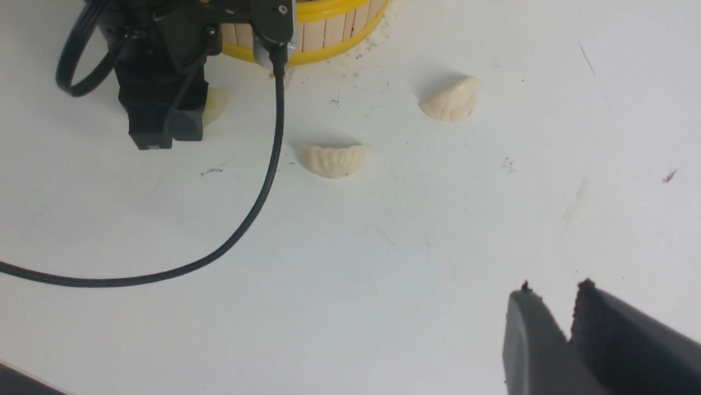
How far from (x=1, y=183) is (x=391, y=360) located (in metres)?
0.318

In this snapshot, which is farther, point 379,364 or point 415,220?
point 415,220

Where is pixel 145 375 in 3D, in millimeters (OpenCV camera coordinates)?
(-146, 115, 340)

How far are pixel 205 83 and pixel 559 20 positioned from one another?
0.371m

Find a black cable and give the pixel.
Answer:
(268, 183)

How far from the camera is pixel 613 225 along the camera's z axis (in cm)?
43.4

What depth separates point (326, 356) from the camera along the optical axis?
36.0cm

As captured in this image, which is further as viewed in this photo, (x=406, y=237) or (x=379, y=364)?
(x=406, y=237)

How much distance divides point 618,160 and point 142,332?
42.6 cm

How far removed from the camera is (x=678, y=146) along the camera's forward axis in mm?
475

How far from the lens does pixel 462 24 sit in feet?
1.611

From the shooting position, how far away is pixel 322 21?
40.5 cm

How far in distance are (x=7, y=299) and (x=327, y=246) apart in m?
0.225

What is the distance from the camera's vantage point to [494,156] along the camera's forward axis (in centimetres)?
44.2

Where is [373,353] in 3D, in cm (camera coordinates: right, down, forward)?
(0.9, 10.8, 36.6)

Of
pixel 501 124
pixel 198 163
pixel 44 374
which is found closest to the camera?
pixel 44 374

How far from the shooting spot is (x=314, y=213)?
39.8 centimetres

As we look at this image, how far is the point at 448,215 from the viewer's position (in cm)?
41.4
